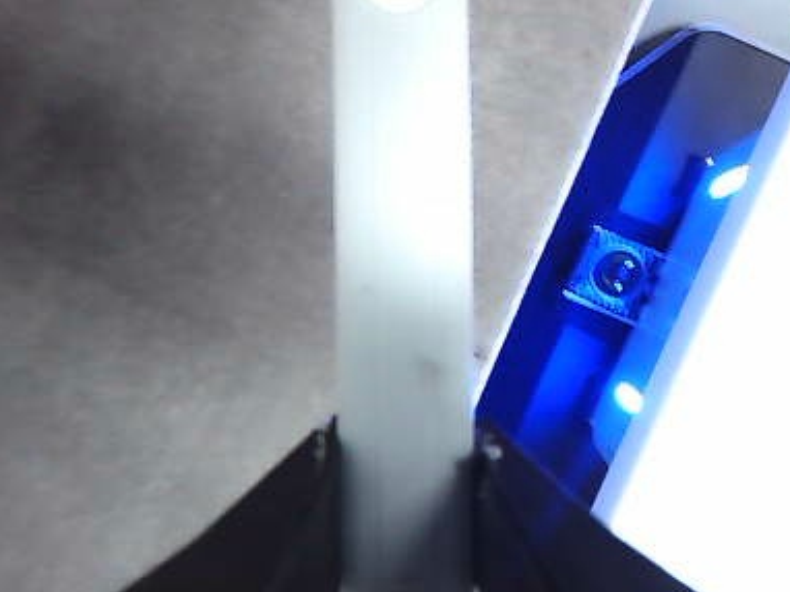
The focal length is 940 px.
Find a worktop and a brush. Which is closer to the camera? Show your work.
Worktop: at (40, 179), depth: about 26.4 cm
Brush: at (400, 179), depth: about 11.7 cm
Compare the depths: 11.7 < 26.4
Closer to the camera: brush
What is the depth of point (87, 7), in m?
0.265
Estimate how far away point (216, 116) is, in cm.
26.6
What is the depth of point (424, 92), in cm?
11.7
